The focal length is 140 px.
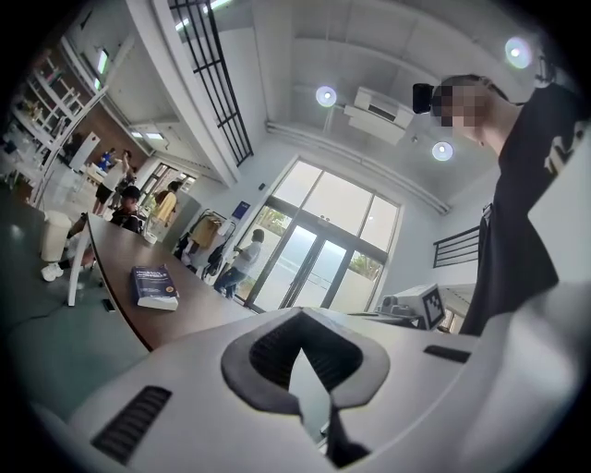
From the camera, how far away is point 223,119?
7.578 feet

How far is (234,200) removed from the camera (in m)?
3.328

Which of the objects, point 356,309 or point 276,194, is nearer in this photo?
point 356,309

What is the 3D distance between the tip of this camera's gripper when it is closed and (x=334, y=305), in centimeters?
329.5

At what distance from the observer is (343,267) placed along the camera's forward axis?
319.6 centimetres

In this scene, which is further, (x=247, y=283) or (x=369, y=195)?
(x=369, y=195)

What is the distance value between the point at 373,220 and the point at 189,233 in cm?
453.2

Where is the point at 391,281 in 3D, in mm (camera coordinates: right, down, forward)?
(2156, 971, 2806)

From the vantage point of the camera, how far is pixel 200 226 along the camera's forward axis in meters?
2.675

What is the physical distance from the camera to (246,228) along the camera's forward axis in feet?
10.900

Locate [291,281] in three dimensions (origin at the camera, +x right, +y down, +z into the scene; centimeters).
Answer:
(-15.7, 95.7, 309.4)

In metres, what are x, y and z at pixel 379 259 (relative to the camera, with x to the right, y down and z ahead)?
(2.032, 0.503, 3.225)

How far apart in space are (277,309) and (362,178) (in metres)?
4.149

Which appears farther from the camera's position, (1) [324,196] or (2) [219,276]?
(1) [324,196]

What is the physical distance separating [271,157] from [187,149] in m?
2.510

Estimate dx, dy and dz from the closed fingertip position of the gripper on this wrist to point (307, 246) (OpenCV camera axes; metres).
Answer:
(0.202, 0.116, 3.223)

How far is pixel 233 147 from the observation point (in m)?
3.047

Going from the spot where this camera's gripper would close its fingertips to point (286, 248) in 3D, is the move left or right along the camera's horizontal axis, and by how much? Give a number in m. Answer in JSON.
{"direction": "left", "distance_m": 0.282}

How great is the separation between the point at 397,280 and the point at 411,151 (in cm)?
351.9

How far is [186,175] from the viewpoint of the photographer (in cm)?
397.8

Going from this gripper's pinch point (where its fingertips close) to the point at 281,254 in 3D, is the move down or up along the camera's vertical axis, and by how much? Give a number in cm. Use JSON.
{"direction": "down", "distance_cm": 31.0}

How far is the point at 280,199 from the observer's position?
363.4cm

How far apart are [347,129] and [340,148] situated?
68.7 cm

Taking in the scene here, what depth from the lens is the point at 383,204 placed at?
12.059 ft

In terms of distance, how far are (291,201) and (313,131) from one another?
2.416 m
